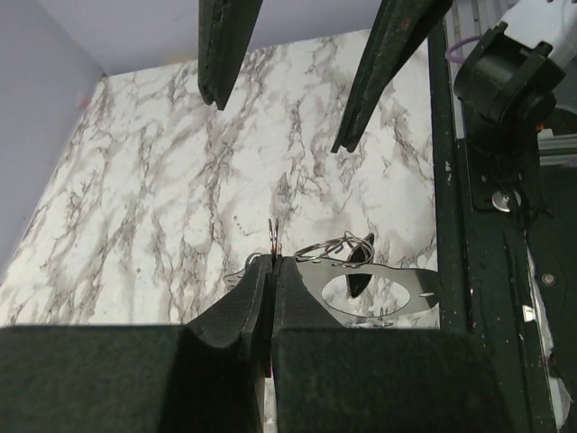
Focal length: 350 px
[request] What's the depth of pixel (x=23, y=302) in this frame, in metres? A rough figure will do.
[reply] Approx. 0.57 m.
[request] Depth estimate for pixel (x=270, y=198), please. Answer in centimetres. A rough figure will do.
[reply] Approx. 52 cm.
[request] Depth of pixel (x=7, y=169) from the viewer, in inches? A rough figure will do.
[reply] Approx. 25 in.
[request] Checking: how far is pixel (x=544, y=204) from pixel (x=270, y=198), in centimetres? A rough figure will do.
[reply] Approx. 34 cm.
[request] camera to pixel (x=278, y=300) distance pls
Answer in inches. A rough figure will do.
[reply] Approx. 4 in.
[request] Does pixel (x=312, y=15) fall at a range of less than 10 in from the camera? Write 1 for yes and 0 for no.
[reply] 0
